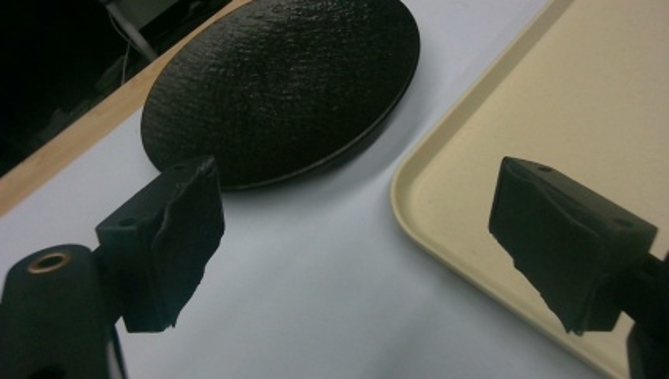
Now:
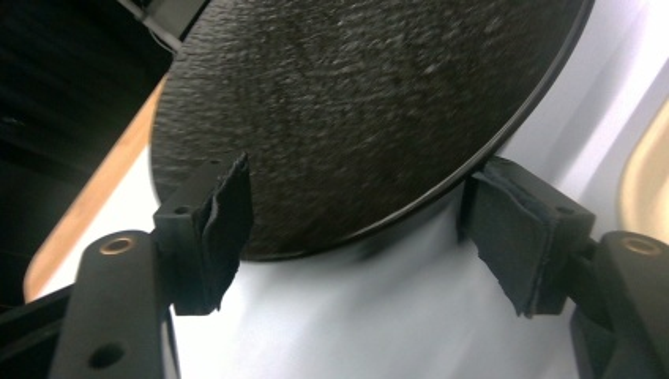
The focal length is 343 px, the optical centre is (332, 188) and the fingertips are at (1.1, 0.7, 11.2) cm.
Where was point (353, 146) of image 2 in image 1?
[284, 141]
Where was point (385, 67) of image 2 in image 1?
[312, 101]
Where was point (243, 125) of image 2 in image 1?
[215, 117]
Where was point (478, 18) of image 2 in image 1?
[363, 87]
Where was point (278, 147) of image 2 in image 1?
[237, 134]
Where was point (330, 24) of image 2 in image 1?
[285, 67]
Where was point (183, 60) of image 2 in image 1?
[176, 64]
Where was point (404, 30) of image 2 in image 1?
[326, 83]
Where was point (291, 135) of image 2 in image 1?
[247, 129]
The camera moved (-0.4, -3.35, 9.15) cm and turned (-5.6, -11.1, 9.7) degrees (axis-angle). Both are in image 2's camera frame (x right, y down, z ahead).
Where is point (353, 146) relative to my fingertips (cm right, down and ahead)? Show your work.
Match in image 1: (284, 141)
Lens distortion: small
Corrected for the turn = (284, 141) rotated by (5.6, 11.1, -9.7) degrees = (340, 110)
Parallax in y = 110 − 146 = -36 px
Pixels from centre = 110 − 188 = -78 px
Depth = (focal length × move down − pixels from centre × move ahead) ÷ parallax = (343 × (-3.35) − (-78) × 9.15) ÷ (-36) = (-1149.05 − (-713.7)) ÷ (-36) = -435.35 ÷ (-36) = 12.1 cm
Right of the camera = (x − centre x) × depth ÷ focal length = (353 − 332) × 12.1 ÷ 343 = 0.7 cm
Down from the camera = (y − centre y) × depth ÷ focal length = (146 − 188) × 12.1 ÷ 343 = -1.5 cm
Offset = (right, down, depth) − fingertips = (0.7, -1.5, 12.1) − (1.1, 0.7, 11.2) = (-0.4, -2.2, 0.9) cm
Would closing now pinch that exact spot? maybe
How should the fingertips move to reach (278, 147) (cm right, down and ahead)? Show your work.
Match in image 1: (237, 134)
Lens distortion: small
Corrected for the turn = (237, 134) rotated by (5.6, 11.1, -9.7) degrees = (294, 113)
Parallax in y = 113 − 147 = -34 px
Pixels from centre = 113 − 188 = -75 px
Depth = (focal length × move down − pixels from centre × move ahead) ÷ parallax = (343 × (-3.35) − (-75) × 9.15) ÷ (-34) = (-1149.05 − (-686.25)) ÷ (-34) = -462.8 ÷ (-34) = 13.6 cm
Right of the camera = (x − centre x) × depth ÷ focal length = (278 − 332) × 13.6 ÷ 343 = -2.1 cm
Down from the camera = (y − centre y) × depth ÷ focal length = (147 − 188) × 13.6 ÷ 343 = -1.6 cm
Offset = (right, down, depth) − fingertips = (-2.1, -1.6, 13.6) − (1.1, 0.7, 11.2) = (-3.2, -2.3, 2.4) cm
Would closing now pinch that exact spot? no
